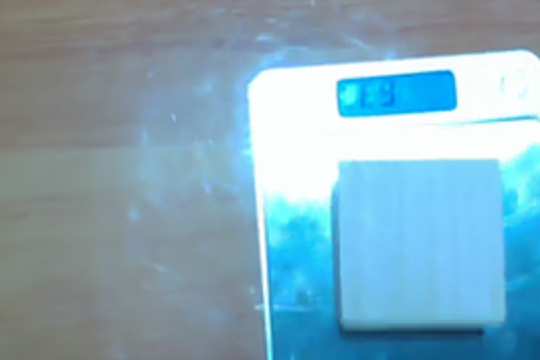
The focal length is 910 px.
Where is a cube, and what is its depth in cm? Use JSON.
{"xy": [419, 241], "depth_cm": 26.9}
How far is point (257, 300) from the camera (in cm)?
33.7
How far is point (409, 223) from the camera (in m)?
0.270
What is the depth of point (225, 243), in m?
0.339
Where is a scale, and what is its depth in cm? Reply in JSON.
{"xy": [290, 274], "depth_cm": 32.4}
